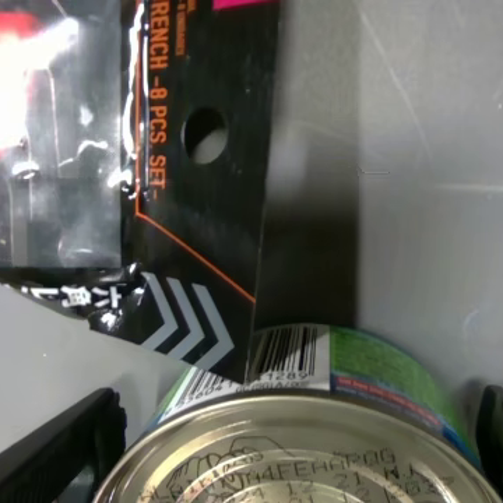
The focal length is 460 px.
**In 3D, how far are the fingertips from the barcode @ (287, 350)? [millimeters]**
The barcode @ (287, 350) lies roughly 17 mm from the fingertips.

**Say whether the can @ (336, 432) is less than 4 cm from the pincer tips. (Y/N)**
Y.

